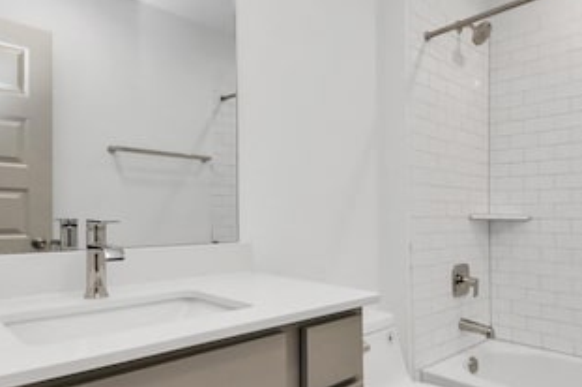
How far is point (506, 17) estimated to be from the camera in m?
2.47

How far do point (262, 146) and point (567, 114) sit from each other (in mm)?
1609

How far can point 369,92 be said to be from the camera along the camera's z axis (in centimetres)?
208

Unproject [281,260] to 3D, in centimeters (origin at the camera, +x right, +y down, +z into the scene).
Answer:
(-2, 24, 166)

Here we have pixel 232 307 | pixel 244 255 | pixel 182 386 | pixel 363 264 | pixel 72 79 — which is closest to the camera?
pixel 182 386

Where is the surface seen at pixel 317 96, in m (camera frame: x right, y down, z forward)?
(0.11, -0.37, 1.83)

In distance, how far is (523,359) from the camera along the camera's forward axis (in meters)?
2.22

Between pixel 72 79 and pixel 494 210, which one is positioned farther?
pixel 494 210

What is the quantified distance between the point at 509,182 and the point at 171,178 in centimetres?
182

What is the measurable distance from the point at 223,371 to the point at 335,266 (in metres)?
1.09

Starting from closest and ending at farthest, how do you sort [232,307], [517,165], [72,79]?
1. [232,307]
2. [72,79]
3. [517,165]

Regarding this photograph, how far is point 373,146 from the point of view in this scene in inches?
81.6

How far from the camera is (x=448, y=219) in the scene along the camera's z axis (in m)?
2.24

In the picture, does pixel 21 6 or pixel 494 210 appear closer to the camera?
pixel 21 6

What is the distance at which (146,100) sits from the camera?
1.42 meters

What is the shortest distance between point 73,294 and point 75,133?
1.35 ft

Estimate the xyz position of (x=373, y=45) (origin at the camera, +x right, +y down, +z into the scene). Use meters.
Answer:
(0.39, -0.67, 2.12)

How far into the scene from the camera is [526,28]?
239 cm

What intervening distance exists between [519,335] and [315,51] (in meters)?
1.80

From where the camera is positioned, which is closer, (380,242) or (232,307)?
(232,307)

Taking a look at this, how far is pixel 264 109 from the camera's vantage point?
1.65 metres

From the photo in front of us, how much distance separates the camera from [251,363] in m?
0.85

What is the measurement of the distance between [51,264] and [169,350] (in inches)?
23.8
